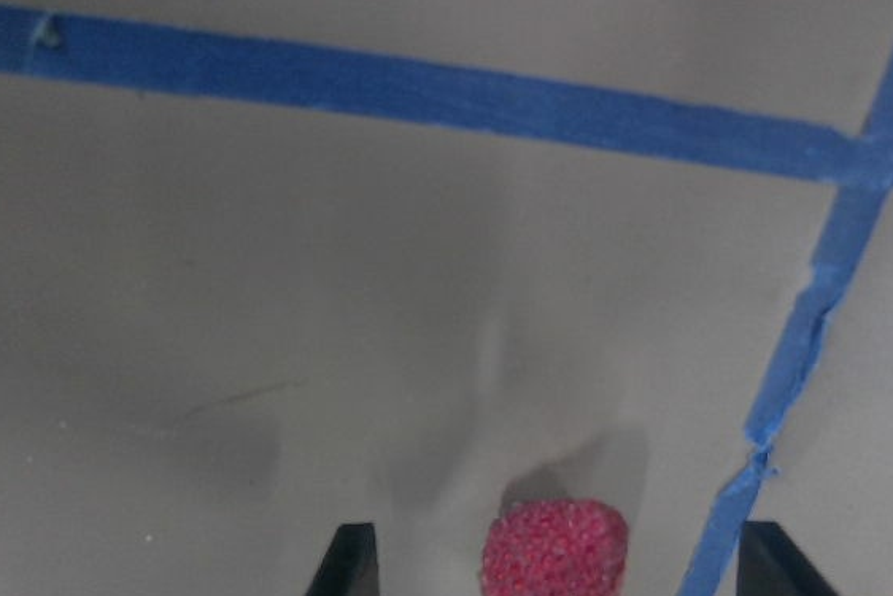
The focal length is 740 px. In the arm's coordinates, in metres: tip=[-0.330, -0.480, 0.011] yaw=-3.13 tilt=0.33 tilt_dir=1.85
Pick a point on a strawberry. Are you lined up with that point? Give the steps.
Strawberry: pixel (552, 568)
Spot straight below the gripper: (556, 554)
Offset right in the picture ~ -0.002 m
Offset up in the picture ~ 0.008 m
Picture right, in the arm's axes = (cos(yaw), sin(yaw)) = (cos(-3.13), sin(-3.13)) = (-1.000, -0.012)
Picture up, in the arm's axes = (-sin(yaw), cos(yaw)) = (0.012, -1.000)
Move = offset right * picture right + offset up * picture up = -0.002 * (-1.000, -0.012) + 0.008 * (0.012, -1.000) = (0.002, -0.008) m
New position = tip + move = (-0.330, -0.480) + (0.002, -0.008) = (-0.328, -0.488) m
Distance to move = sqrt(0.002**2 + (-0.008)**2) = 0.008 m
Lined up (within 0.02 m)? 0.008 < 0.02, so yes
